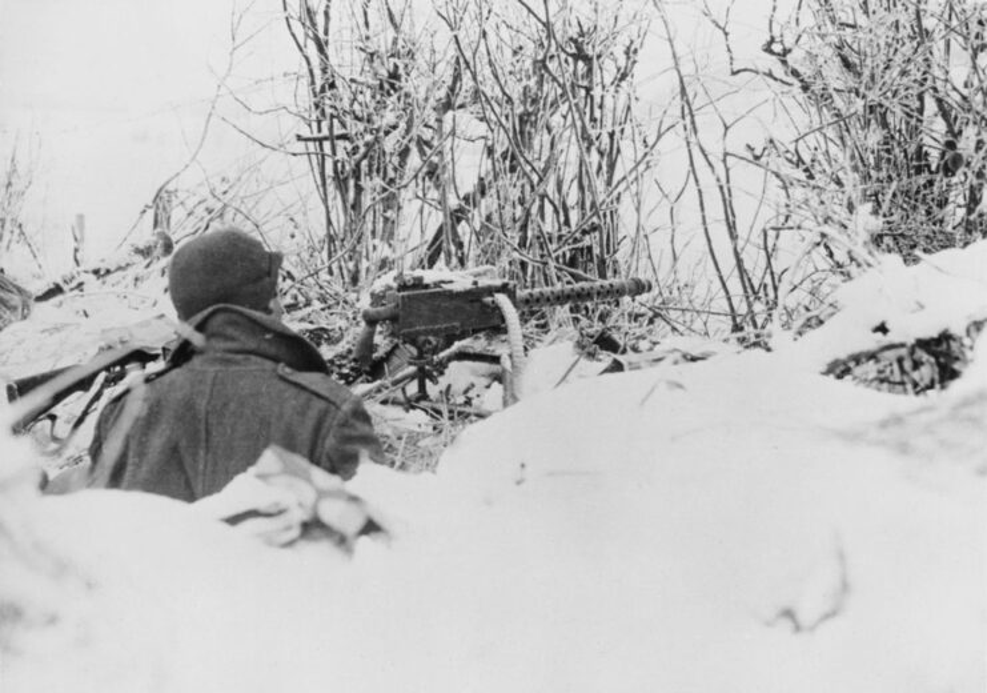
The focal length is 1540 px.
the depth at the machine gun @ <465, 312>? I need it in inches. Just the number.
173.3
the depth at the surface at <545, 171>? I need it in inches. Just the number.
224.9
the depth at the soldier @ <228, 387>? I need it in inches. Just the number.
147.1
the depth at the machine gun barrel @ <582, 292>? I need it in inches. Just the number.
186.2
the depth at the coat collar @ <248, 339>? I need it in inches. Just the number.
147.5
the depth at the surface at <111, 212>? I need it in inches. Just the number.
181.4
